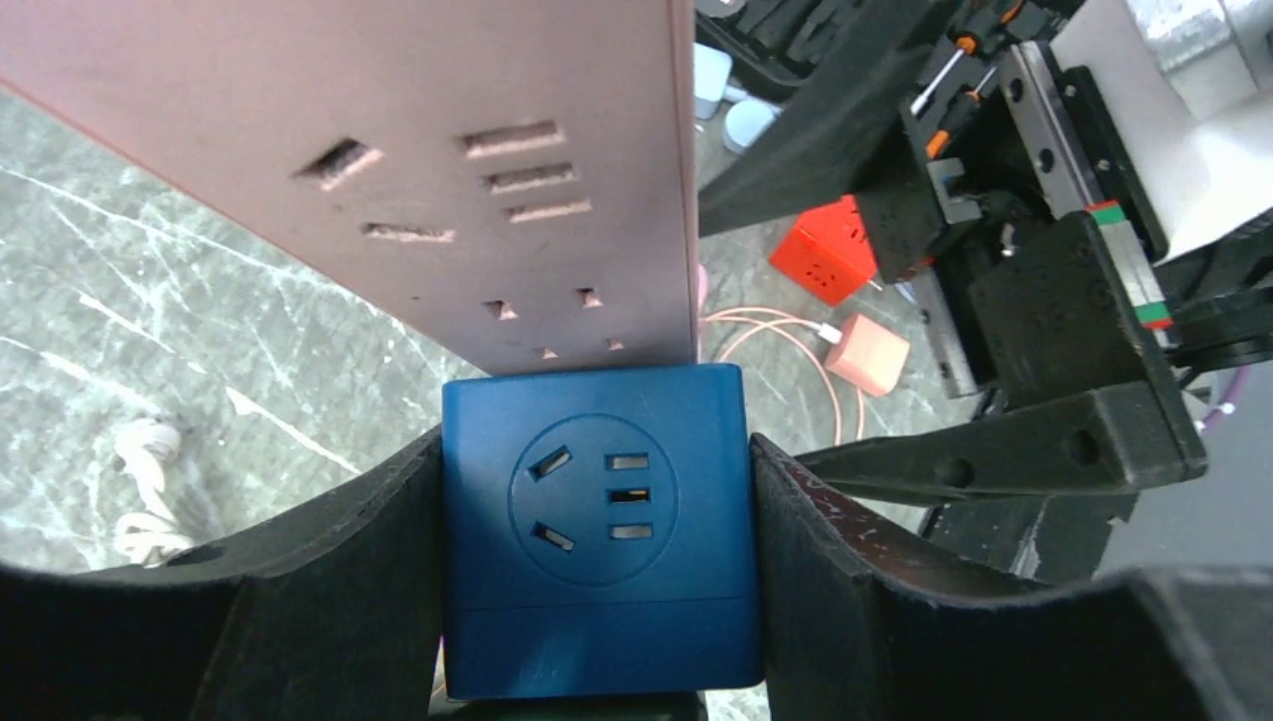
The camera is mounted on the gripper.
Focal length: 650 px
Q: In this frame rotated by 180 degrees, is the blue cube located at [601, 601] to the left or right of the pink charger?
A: Right.
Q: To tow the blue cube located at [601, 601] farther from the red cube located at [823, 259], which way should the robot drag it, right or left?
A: Left.
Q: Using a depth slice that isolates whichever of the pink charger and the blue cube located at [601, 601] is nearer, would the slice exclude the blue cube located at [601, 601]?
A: No.
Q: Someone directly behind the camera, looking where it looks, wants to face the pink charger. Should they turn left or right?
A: Right.
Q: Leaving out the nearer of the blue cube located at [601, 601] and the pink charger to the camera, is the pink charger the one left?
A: Yes.
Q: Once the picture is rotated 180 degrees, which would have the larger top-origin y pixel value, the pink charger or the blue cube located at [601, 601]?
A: The pink charger.
